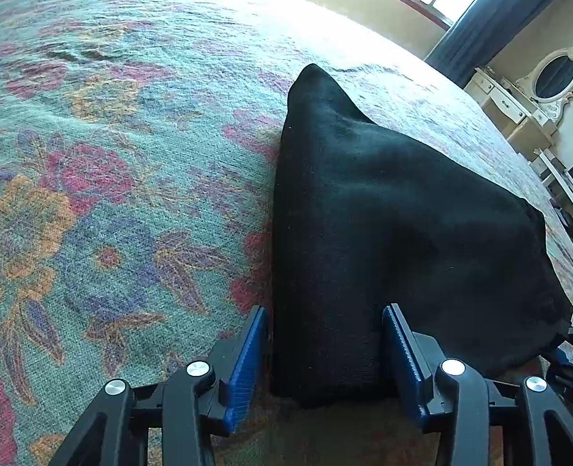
Prompt: Depth reading at the spot at (x=370, y=224)? A rough figure will do. Tell me briefly.
Response: Looks like 144 millimetres.

Prompt: Roughly how far is the surface at (x=495, y=31) from the spot at (x=370, y=224) in the actual scene? A rough figure will do. Tell me briefly.
Response: About 3372 millimetres.

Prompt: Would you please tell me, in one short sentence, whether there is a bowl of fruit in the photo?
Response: No, there is no bowl of fruit in the photo.

Prompt: Tell me: the surface at (x=318, y=275) or the surface at (x=125, y=188), which is nearer the camera? Tell me briefly.
Response: Pretty sure it's the surface at (x=318, y=275).

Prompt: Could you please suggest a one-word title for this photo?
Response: Fabric

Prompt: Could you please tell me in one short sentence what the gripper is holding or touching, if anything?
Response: The gripper's fingers are at the near edge of a piece of dark fabric.

